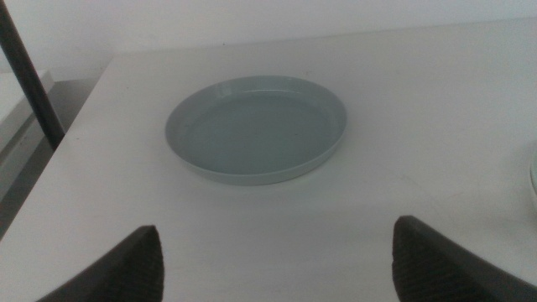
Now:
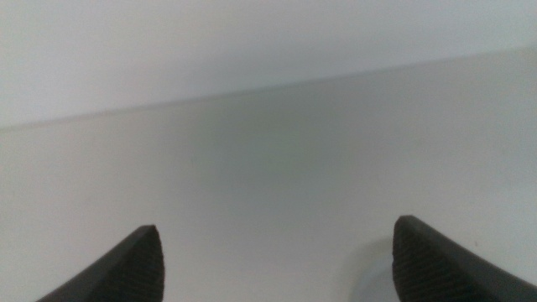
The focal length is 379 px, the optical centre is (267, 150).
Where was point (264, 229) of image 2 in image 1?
[396, 116]
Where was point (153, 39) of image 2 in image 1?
out of view
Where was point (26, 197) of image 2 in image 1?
[139, 89]
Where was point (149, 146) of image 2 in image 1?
[262, 61]
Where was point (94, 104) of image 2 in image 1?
[213, 27]
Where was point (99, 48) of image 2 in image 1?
out of view
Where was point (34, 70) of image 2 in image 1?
out of view
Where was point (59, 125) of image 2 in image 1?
[178, 50]
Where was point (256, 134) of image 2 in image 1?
[380, 54]
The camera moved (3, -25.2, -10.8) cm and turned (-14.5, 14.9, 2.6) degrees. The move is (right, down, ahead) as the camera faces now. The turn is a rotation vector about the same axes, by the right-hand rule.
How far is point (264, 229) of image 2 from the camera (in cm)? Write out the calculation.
In image 1: (396, 116)
Lens distortion: small
Without the rotation = (396, 116) rotated by (14.5, -14.9, -2.6) degrees = (293, 15)
Shift in y = 15 - 229 = -214 px
Pixels from centre = 15 - 150 = -135 px
Depth = (focal length · move down - pixels from centre · move ahead) / shift = (379 · (-25.2) - (-135) · (-10.8)) / (-214) = (-9550.8 - 1458) / (-214) = -11008.8 / (-214) = 51.4 cm
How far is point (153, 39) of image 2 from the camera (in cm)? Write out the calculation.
In image 1: out of view, so can't triangulate
Depth by eye ≈ 54.0 cm
